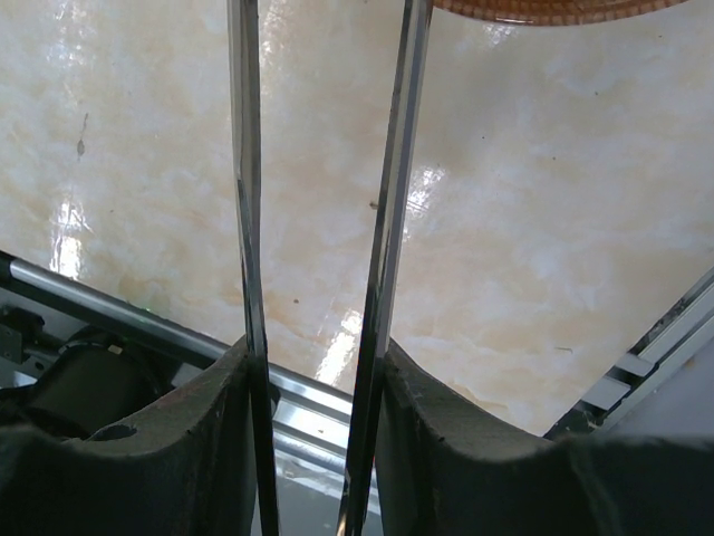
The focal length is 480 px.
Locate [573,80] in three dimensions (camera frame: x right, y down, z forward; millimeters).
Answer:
(80, -69, 182)

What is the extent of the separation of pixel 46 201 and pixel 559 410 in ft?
0.968

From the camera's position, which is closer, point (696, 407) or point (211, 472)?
point (211, 472)

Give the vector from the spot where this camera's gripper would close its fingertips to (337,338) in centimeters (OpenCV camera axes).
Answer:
(0.1, 1.7, 11.4)

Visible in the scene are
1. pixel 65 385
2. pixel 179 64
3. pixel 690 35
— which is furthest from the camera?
pixel 65 385

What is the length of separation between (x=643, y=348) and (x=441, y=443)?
9.65 inches

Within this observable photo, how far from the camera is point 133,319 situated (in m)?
0.276

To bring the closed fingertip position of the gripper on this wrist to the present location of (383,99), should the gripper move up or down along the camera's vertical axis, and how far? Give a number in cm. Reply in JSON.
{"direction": "up", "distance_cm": 8.9}

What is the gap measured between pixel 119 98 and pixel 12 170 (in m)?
0.079

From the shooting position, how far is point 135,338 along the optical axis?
0.273 metres

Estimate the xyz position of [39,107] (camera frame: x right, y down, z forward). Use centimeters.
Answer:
(-14.8, -7.5, 21.5)

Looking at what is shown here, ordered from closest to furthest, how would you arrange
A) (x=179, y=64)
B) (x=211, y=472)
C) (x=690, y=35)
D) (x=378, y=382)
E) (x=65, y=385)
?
(x=211, y=472) < (x=378, y=382) < (x=690, y=35) < (x=179, y=64) < (x=65, y=385)

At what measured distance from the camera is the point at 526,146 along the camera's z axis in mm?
197

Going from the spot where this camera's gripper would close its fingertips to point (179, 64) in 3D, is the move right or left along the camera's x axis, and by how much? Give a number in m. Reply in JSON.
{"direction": "left", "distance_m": 0.062}

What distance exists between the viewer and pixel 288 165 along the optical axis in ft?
0.703

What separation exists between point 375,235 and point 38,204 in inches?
6.99

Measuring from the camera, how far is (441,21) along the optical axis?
0.582ft

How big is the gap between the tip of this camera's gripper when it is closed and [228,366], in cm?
4.6

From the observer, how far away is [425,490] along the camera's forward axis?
0.063m

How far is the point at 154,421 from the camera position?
0.249ft

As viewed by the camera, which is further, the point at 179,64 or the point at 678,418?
the point at 678,418

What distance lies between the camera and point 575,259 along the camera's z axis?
22.0 cm

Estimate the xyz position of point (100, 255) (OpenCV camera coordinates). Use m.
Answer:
(-0.140, -0.007, 0.255)

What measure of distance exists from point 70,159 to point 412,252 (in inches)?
6.76

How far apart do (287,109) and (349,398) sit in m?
0.167

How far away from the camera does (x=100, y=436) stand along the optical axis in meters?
0.068
